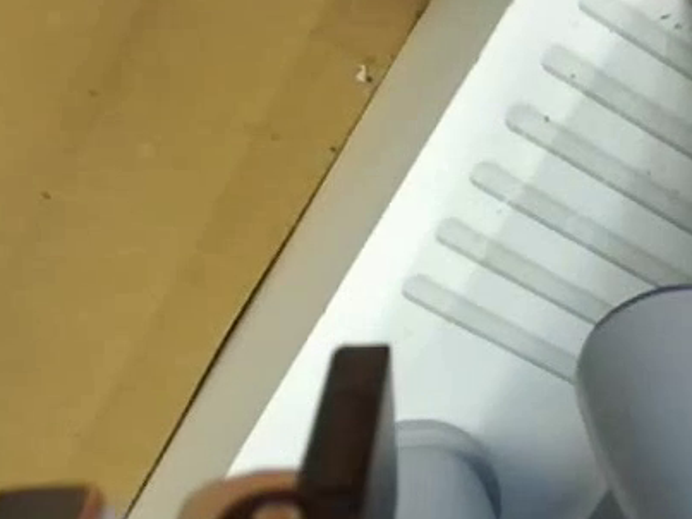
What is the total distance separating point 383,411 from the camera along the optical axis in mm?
136

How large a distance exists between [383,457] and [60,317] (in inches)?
12.25

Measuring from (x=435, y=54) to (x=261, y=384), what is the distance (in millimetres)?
109

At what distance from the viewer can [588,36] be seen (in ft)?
1.06

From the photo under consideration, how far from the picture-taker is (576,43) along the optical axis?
32.3 centimetres

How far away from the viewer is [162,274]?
0.43m

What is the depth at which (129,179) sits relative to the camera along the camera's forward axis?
1.386 ft

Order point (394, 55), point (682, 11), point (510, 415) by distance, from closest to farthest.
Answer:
1. point (682, 11)
2. point (510, 415)
3. point (394, 55)

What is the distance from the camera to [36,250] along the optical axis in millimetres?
425

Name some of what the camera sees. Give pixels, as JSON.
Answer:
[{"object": "spout", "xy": [691, 435]}]

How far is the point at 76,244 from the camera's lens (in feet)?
1.40

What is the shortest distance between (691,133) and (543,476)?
108 mm

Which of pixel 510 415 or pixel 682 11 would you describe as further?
pixel 510 415

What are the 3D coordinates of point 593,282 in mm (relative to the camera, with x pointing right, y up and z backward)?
(69, -6, -344)

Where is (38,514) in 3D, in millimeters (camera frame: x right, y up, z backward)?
(-26, -22, -115)

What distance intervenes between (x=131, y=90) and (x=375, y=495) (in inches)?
11.88

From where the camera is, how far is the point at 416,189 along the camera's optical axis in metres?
0.33

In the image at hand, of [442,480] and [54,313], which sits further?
[54,313]
